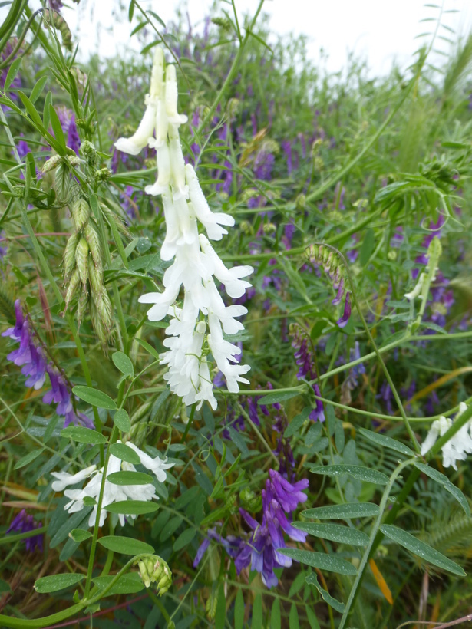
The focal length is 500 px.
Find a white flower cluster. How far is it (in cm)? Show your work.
Pixel: (189, 257)
Opposite edges: (158, 48), (213, 407)
Size in pixels = sqrt((213 - 158)^2 + (407 - 48)^2) = 363 px
Real size: about 7.7 cm
Depth = focal length * real size / size in pixels = 500 * 7.7 / 363 = 10.6 cm
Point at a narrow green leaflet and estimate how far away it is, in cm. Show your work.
Pixel: (421, 549)
Opposite edges: (381, 526), (465, 575)
Size in pixels = sqrt((465 - 381)^2 + (575 - 526)^2) = 97 px
Real size: about 2.3 cm
Depth = focal length * real size / size in pixels = 500 * 2.3 / 97 = 11.9 cm
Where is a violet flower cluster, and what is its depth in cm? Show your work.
Pixel: (265, 531)
Opposite edges: (236, 571), (304, 479)
Size in pixels = sqrt((304 - 236)^2 + (571 - 479)^2) = 114 px
Real size: about 3.4 cm
Depth = focal length * real size / size in pixels = 500 * 3.4 / 114 = 14.9 cm
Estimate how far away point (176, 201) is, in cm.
10.2
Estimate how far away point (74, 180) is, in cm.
12.3
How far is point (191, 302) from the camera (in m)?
0.106
